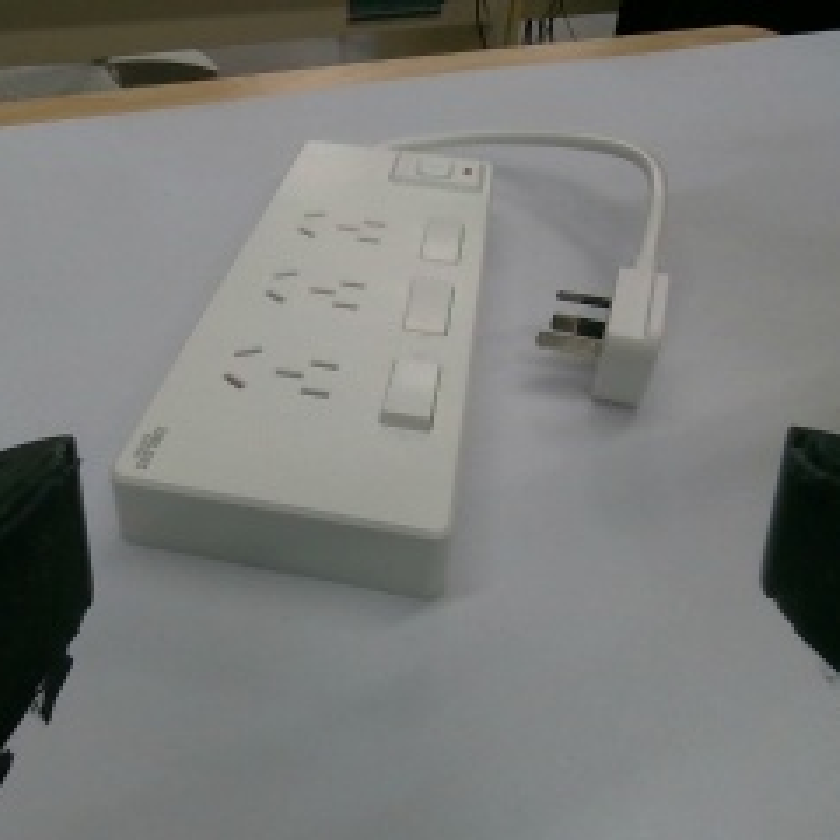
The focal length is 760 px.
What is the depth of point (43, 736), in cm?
16.4
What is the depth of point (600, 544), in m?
0.210
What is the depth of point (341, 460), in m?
0.196
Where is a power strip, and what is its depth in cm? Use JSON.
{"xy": [288, 467], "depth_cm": 19.4}
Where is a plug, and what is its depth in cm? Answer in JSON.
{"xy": [610, 341], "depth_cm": 23.2}
